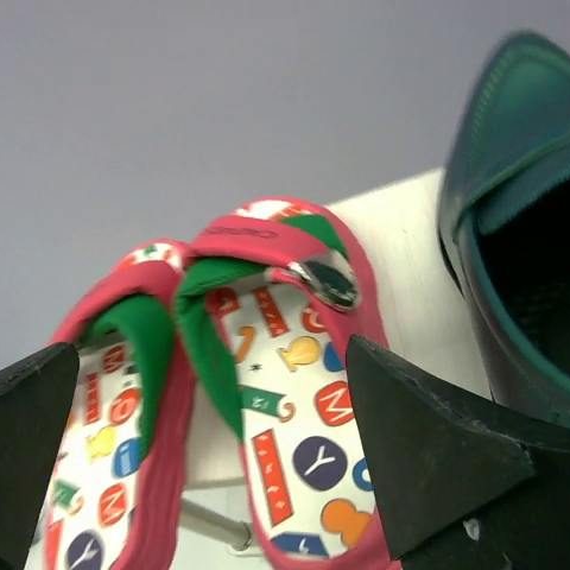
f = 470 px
> If you spun the picture half a turn, which of the red flip-flops at (303,439) or the teal loafers at (521,238) would sit lower in the frame? Return JSON.
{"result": "the teal loafers"}
> Someone behind the camera is looking at the teal loafers at (521,238). Which way should they turn their head to see the red flip-flops at (303,439), left or right? Return JSON.
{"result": "left"}
> If you cut the photo in half but wanted to keep the teal loafers at (521,238), which half would you throw away, left or right? Return JSON.
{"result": "left"}
